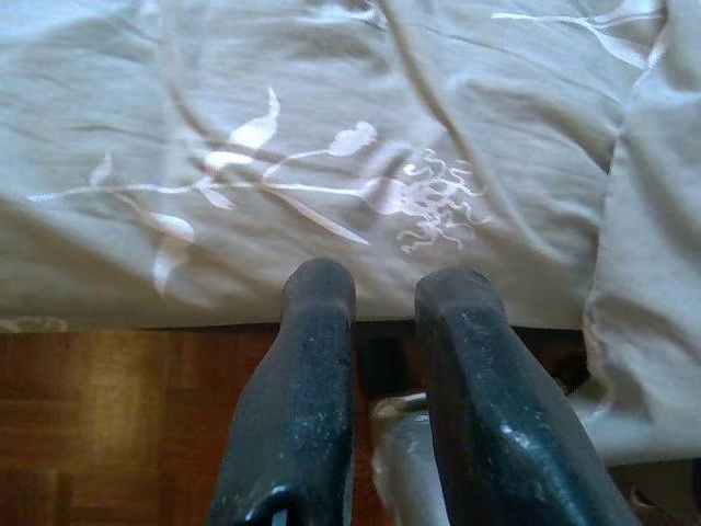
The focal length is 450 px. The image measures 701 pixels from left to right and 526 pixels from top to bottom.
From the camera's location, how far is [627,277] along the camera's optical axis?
0.766 ft

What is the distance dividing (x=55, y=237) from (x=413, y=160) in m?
0.212

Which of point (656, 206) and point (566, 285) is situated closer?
point (656, 206)

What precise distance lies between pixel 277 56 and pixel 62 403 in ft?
2.196

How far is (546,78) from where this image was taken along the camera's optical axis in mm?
254

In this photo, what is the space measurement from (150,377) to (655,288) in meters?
0.669

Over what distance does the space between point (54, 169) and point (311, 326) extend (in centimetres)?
25.1

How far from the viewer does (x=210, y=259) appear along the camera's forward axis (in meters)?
0.260

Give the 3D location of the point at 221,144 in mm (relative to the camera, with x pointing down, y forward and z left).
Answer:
(-69, 254, 76)

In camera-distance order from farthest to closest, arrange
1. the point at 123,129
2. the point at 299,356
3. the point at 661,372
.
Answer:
the point at 123,129 → the point at 661,372 → the point at 299,356

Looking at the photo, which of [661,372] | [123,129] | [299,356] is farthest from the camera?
[123,129]

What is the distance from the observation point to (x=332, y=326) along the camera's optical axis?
7.1cm

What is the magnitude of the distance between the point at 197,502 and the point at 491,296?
727mm

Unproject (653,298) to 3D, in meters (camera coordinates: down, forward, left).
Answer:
(0.018, 0.221, -0.151)

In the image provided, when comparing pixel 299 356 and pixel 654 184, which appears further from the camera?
pixel 654 184

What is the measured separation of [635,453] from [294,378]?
247 mm

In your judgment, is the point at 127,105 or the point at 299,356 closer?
the point at 299,356

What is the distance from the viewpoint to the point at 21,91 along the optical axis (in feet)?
0.823

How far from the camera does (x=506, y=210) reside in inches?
9.94

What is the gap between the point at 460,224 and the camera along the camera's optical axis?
25.5 cm

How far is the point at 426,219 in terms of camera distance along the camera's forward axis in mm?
255

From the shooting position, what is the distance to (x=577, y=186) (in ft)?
0.828

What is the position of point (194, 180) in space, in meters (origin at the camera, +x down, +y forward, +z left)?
(-0.048, 0.254, 0.092)
